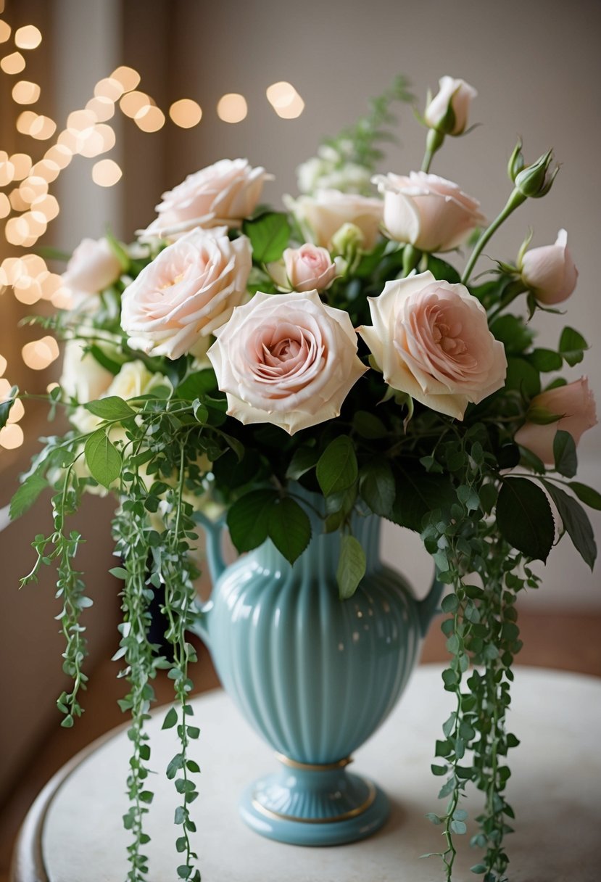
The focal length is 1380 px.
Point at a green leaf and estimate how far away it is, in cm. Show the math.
Position in the image: (575, 523)
Opposite edges: (549, 481), (594, 564)
Size in pixels = sqrt((594 - 549)^2 + (564 - 481)^2) = 94 px
Real size ≈ 6.0 cm
Distance from the camera = focal length * real size / size in pixels = 1380 * 6.0 / 94 = 88.1 cm
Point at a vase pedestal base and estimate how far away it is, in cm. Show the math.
Position in the image: (314, 805)
Opposite edges: (240, 804), (389, 807)
Size in pixels = sqrt((389 - 240)^2 + (807 - 804)^2) = 149 px
Real size ≈ 11.0 cm
Distance from the camera = focal length * real size / size in pixels = 1380 * 11.0 / 149 = 101.9 cm
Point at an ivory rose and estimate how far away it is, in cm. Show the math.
Position in the image: (286, 360)
Opposite edges: (214, 367), (355, 353)
Size in pixels = sqrt((355 - 214)^2 + (367 - 353)^2) = 142 px
Real size ≈ 8.4 cm
Distance from the camera = focal length * real size / size in pixels = 1380 * 8.4 / 142 = 81.6 cm
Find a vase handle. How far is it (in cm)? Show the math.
Position in the image: (213, 570)
Opposite edges: (204, 642), (213, 521)
Size in pixels = sqrt((213 - 204)^2 + (642 - 521)^2) = 121 px
Real size ≈ 9.4 cm
Distance from the camera = focal length * real size / size in pixels = 1380 * 9.4 / 121 = 107.2 cm
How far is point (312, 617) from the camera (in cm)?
96.3
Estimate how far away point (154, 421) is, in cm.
86.0
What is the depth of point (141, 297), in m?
0.873
